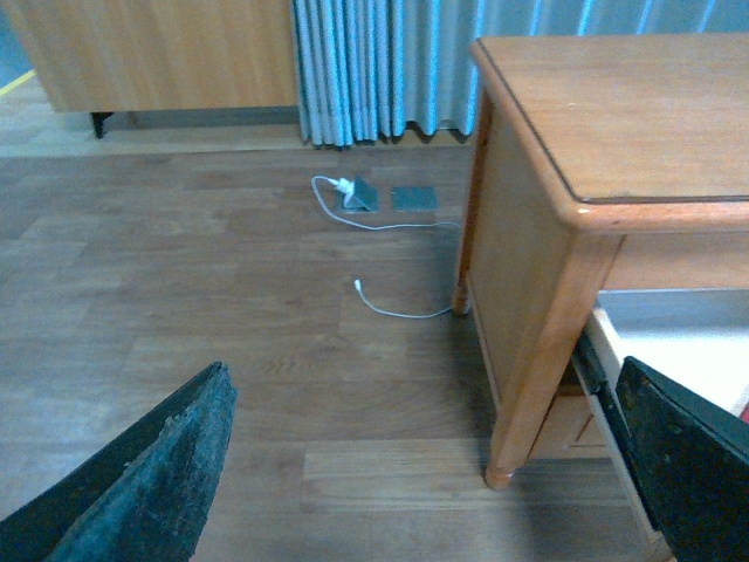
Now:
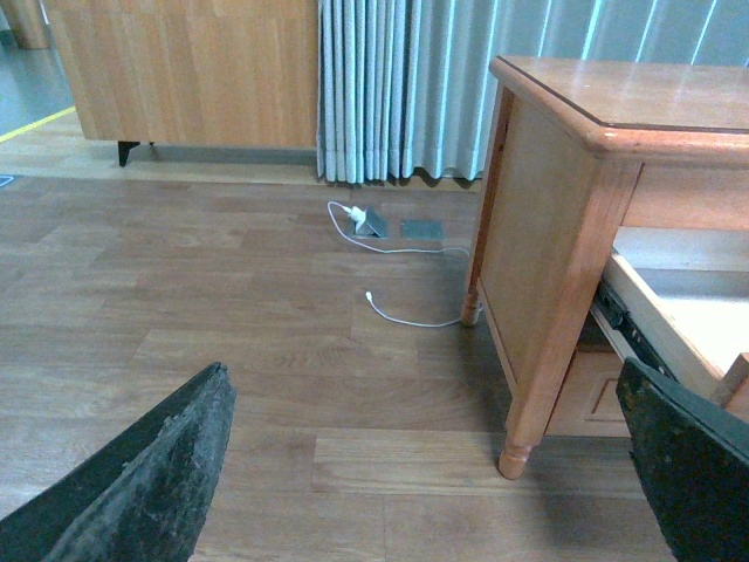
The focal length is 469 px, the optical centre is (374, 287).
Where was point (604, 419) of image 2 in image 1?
[587, 445]
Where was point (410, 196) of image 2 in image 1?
[402, 156]
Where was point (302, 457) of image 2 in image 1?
[292, 474]
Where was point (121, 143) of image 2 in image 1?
[93, 114]
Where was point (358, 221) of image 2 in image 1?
[347, 194]
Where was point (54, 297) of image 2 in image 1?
[39, 304]
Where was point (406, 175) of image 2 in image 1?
[397, 132]
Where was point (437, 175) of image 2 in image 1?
[430, 130]
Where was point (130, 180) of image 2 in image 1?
[108, 156]
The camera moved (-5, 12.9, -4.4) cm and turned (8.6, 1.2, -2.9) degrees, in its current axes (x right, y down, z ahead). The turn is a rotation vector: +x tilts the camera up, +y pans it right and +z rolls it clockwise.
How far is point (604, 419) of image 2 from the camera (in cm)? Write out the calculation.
Same point in image 1: (587, 445)
Lens distortion: small
With the camera's turn undone = (587, 445) rotated by (-8.6, -1.2, 2.9) degrees = (578, 538)
Shift in y = 538 − 419 = 119 px
Pixels from centre = 538 − 287 = 251 px
Depth = (focal length × move down − pixels from centre × move ahead) / shift = (469 × 12.9 − 251 × (-4.4)) / 119 = (6050.1 − (-1104.4)) / 119 = 7154.5 / 119 = 60.1 cm
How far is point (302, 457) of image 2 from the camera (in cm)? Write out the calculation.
Same point in image 1: (292, 474)
Lens distortion: small
With the camera's turn undone = (292, 474) rotated by (-8.6, -1.2, 2.9) degrees = (263, 557)
Shift in y = 557 − 457 = 100 px
Pixels from centre = 557 − 287 = 270 px
Depth = (focal length × move down − pixels from centre × move ahead) / shift = (469 × 12.9 − 270 × (-4.4)) / 100 = (6050.1 − (-1188)) / 100 = 7238.1 / 100 = 72.4 cm
